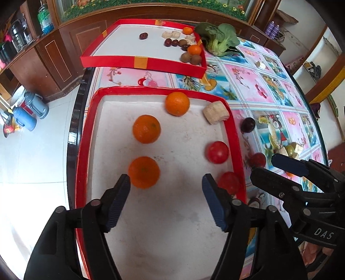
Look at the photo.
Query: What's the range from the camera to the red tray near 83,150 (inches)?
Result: 5.3
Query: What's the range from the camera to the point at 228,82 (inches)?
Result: 10.0
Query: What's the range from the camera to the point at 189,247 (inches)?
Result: 5.3
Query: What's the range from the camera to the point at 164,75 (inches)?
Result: 9.4
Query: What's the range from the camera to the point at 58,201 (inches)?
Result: 28.3
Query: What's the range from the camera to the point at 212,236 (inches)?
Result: 5.6
